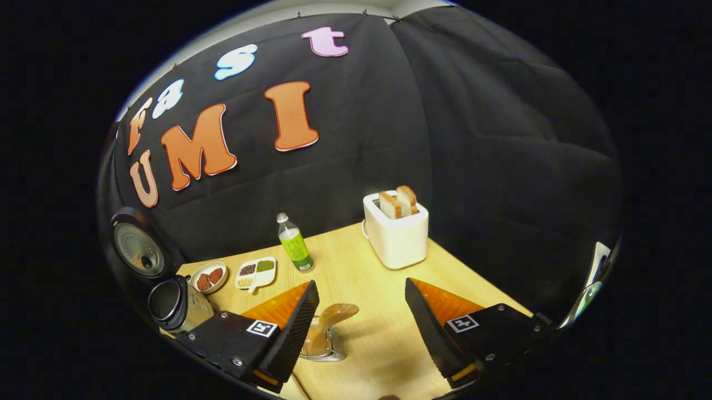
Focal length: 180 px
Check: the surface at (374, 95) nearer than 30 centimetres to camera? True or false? False
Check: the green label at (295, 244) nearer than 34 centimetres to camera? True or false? False
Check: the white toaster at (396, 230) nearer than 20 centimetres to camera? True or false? False
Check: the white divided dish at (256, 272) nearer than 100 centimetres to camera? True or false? True
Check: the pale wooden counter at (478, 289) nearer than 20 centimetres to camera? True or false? False
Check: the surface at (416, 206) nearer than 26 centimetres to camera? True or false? False
